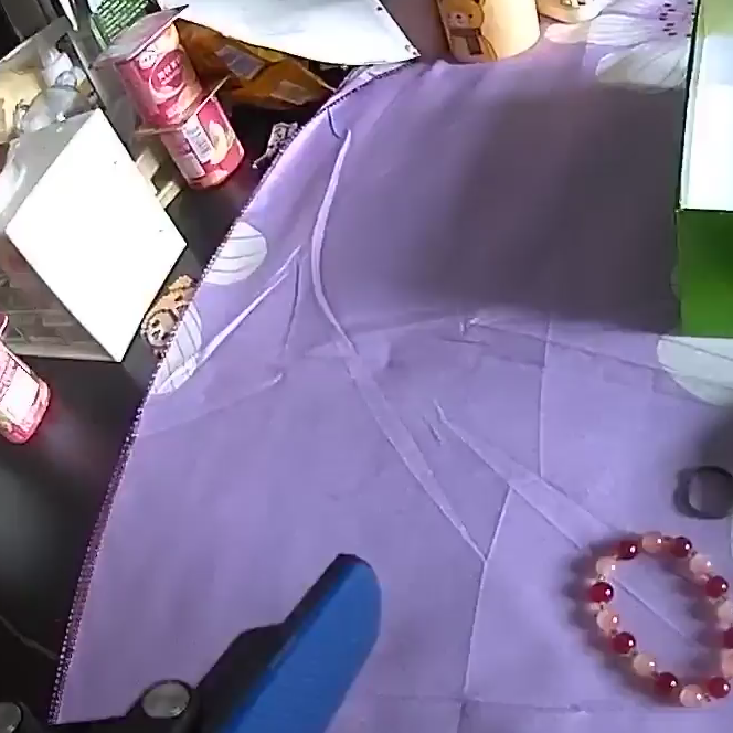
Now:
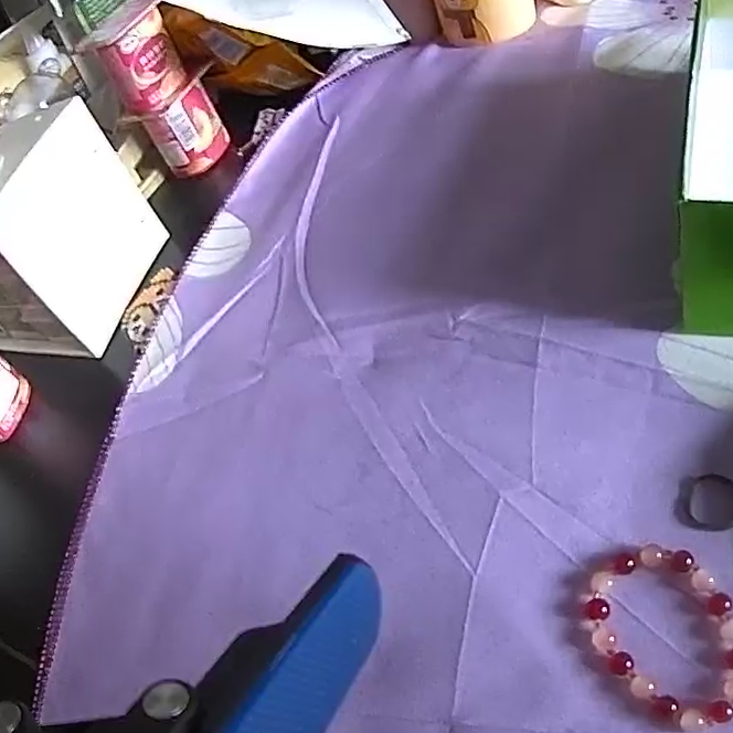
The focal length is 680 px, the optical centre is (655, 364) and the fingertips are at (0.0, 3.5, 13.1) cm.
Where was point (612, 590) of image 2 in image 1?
[615, 574]
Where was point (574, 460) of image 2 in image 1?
[579, 453]
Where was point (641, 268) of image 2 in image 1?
[642, 274]
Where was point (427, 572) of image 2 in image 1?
[439, 559]
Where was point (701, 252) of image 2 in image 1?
[698, 258]
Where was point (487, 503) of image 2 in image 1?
[497, 494]
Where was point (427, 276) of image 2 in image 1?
[439, 283]
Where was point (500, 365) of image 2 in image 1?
[510, 366]
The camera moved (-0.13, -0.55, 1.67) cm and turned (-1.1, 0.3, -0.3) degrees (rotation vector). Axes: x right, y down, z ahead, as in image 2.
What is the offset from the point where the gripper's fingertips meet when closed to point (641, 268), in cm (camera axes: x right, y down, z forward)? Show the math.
In image 1: (642, 274)
Lens distortion: small
With the camera's turn undone = (642, 274) rotated by (1.1, -0.3, 0.3) degrees = (639, 261)
Disparity in y = 261 - 268 = -7 px, too small to triangulate
Depth by eye ~ 30.4 cm
Right of the camera = (x - centre x) * depth / focal length = (641 - 655) * 30.4 / 680 = -0.6 cm
Down from the camera = (y - centre y) * depth / focal length = (268 - 364) * 30.4 / 680 = -4.3 cm
From the fingertips = (right, down, depth) - fingertips = (-0.6, -4.3, 30.4) - (0.0, 3.5, 13.1) = (-0.6, -7.8, 17.3) cm
Between the fingers? no
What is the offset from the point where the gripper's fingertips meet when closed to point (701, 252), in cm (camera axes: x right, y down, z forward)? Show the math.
In image 1: (698, 258)
Lens distortion: small
With the camera's turn undone = (698, 258) rotated by (1.1, -0.3, 0.3) degrees = (695, 245)
Disparity in y = 245 - 252 = -7 px, too small to triangulate
Depth by eye ~ 23.9 cm
Right of the camera = (x - centre x) * depth / focal length = (701 - 655) * 23.9 / 680 = 1.6 cm
Down from the camera = (y - centre y) * depth / focal length = (252 - 364) * 23.9 / 680 = -3.9 cm
From the fingertips = (right, down, depth) - fingertips = (1.6, -3.9, 23.9) - (0.0, 3.5, 13.1) = (1.6, -7.4, 10.8) cm
Between the fingers? no
